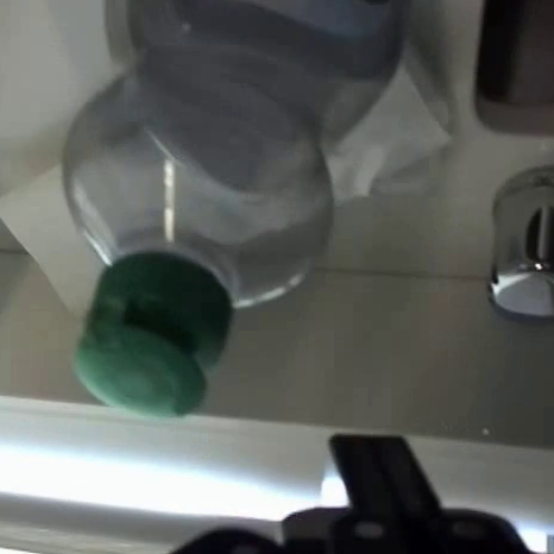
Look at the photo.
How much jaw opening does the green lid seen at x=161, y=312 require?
0.028 meters
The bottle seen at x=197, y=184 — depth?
0.188 meters
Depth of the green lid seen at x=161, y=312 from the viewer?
0.176 meters
